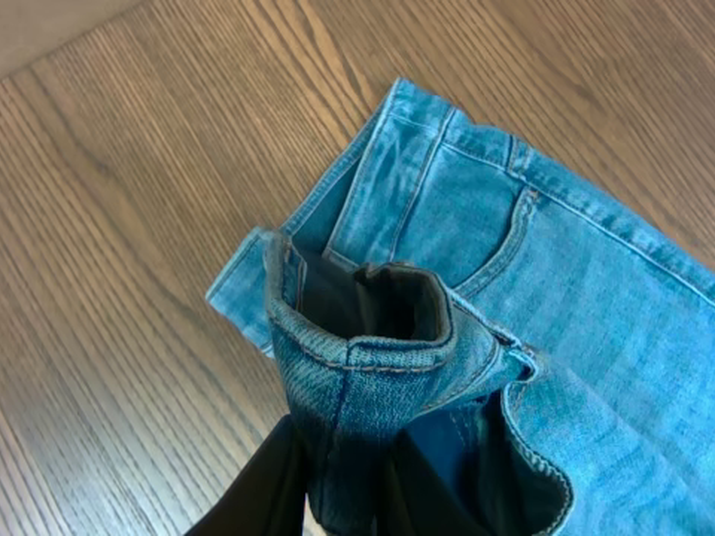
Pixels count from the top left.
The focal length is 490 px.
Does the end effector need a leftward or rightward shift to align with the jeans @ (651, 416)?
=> Pretty sure it's right.
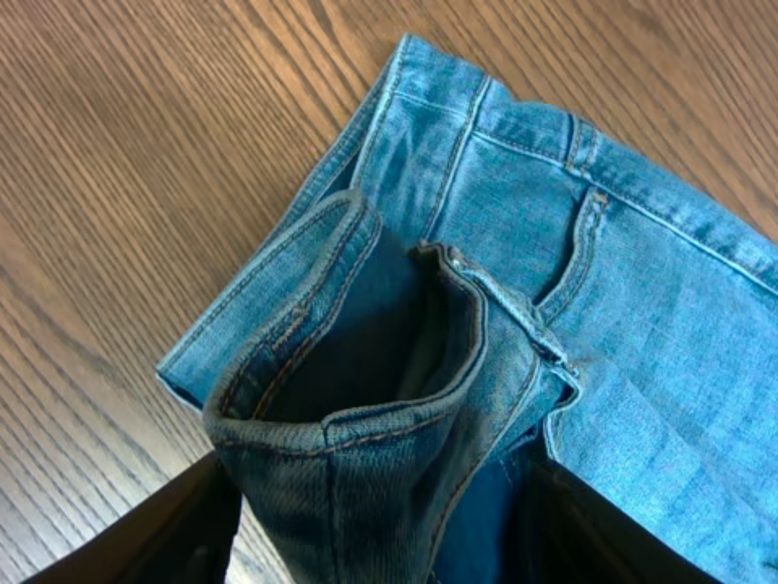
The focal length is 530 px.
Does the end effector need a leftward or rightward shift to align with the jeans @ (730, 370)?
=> Pretty sure it's right.
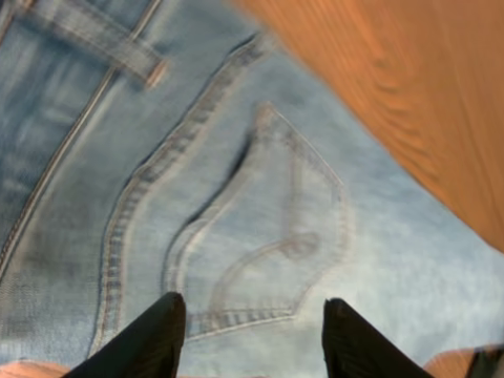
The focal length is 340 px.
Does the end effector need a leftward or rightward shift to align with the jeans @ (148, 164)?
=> Pretty sure it's left.
